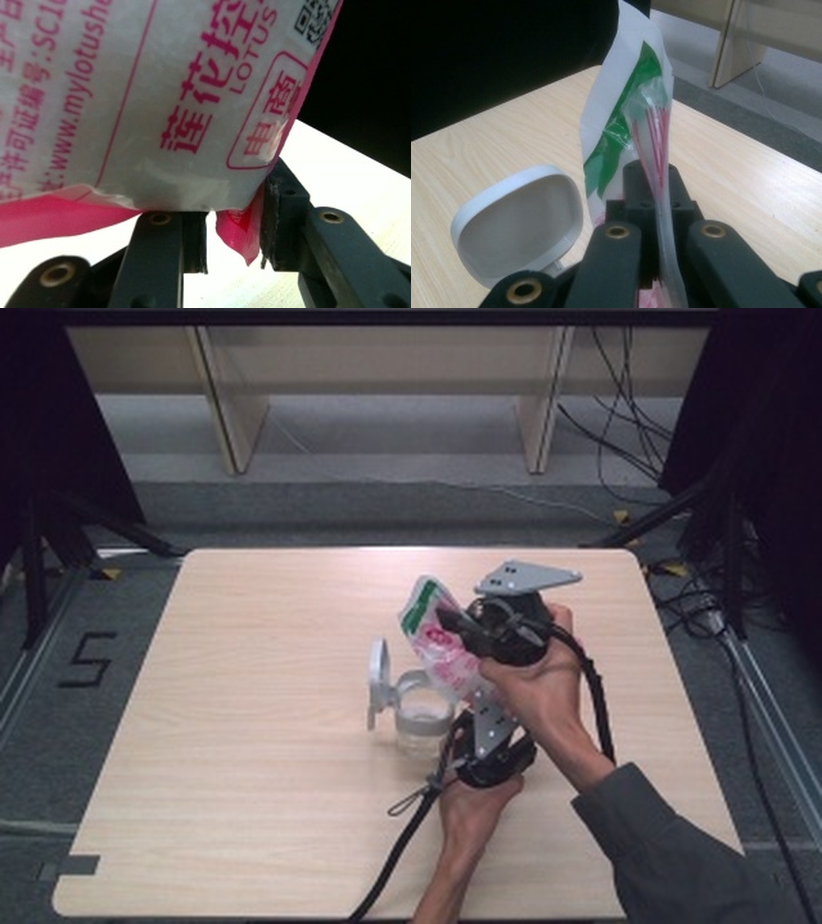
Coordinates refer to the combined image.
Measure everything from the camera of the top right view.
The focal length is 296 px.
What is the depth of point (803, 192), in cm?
38.6
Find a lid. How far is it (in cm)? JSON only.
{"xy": [518, 224], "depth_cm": 17.0}
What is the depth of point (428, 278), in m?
0.301
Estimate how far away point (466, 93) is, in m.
0.765
